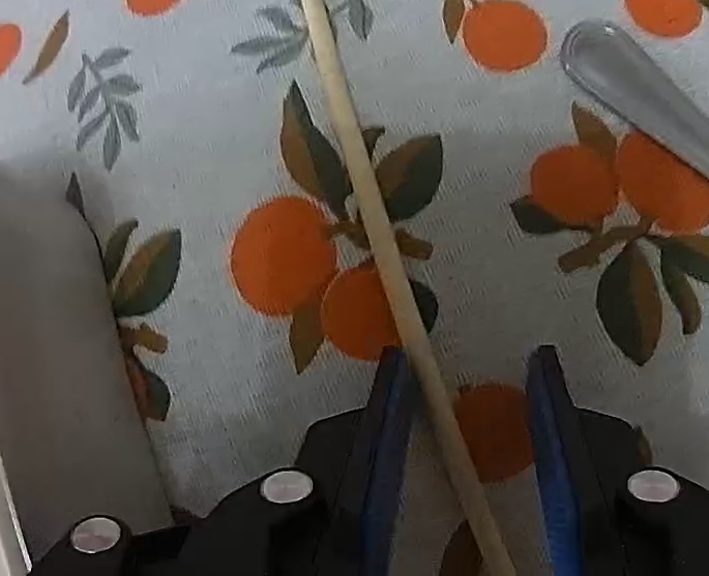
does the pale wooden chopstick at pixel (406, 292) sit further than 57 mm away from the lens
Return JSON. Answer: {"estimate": true}
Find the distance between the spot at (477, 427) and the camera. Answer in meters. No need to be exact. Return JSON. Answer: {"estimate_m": 0.13}
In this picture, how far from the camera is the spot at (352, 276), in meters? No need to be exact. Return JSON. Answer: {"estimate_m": 0.14}
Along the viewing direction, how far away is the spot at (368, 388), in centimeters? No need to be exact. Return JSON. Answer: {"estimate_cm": 14}
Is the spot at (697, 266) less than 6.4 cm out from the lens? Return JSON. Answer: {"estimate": false}
